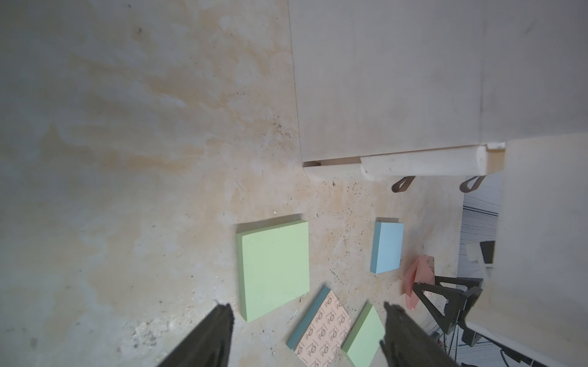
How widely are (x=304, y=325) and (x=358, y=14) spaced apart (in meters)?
0.283

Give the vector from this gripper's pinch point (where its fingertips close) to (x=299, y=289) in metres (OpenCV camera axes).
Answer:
(-0.001, 0.048, 0.130)

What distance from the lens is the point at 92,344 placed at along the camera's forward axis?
0.427 feet

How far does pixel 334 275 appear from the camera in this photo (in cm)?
27.5

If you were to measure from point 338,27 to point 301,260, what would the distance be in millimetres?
205

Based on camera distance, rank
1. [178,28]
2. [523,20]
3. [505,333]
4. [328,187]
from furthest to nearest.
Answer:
[328,187]
[178,28]
[505,333]
[523,20]

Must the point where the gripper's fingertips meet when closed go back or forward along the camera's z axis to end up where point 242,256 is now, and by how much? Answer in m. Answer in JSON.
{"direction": "forward", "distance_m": 0.087}

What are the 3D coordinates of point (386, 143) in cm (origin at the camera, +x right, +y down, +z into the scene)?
(6.2, -3.4, 14.9)

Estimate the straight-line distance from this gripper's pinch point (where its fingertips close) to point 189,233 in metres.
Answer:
0.112

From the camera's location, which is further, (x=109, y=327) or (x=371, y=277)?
(x=371, y=277)

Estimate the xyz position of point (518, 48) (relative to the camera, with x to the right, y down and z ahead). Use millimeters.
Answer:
(99, -62, 94)

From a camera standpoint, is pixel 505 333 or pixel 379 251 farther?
pixel 379 251

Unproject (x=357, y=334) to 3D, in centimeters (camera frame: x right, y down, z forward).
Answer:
(8.5, 19.7, 30.7)

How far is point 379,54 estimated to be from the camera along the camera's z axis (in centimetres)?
14.3

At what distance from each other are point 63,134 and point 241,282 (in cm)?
15.2

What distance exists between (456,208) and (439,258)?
164mm

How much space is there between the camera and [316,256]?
0.828 feet

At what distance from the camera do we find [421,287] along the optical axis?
36.4 centimetres

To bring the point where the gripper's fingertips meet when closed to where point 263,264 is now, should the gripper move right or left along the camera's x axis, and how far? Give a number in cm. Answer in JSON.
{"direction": "left", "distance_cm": 3.5}

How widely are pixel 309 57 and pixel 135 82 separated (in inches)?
5.55

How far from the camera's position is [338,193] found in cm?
26.9

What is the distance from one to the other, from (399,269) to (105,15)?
471mm

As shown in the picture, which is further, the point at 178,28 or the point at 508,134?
the point at 178,28

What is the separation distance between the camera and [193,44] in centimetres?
15.5

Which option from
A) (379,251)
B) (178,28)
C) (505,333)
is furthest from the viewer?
(379,251)

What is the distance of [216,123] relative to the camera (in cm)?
16.9

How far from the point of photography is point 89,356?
0.424 feet
